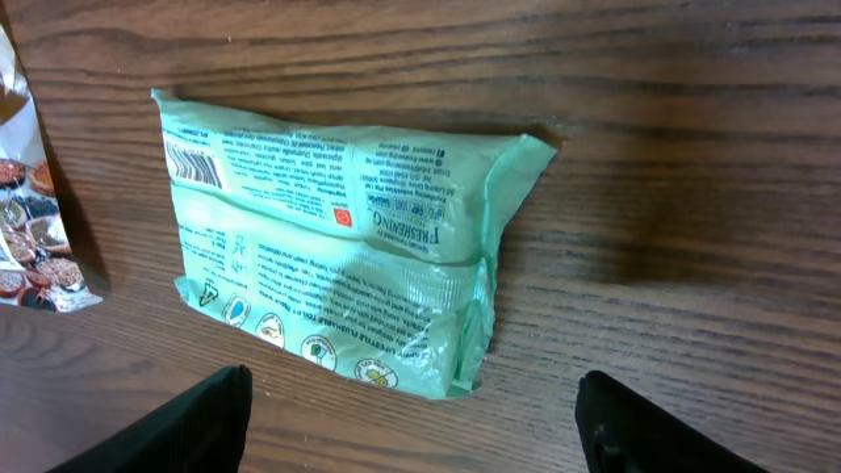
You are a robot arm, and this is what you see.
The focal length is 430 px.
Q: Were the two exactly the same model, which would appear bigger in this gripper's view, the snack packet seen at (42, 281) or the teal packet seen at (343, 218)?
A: The teal packet.
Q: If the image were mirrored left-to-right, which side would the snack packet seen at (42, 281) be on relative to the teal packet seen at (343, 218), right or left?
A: Right.
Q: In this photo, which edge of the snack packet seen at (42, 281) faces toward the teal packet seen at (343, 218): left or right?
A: Right.
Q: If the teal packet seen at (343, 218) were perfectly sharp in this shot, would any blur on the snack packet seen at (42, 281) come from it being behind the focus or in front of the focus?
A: Behind the focus.
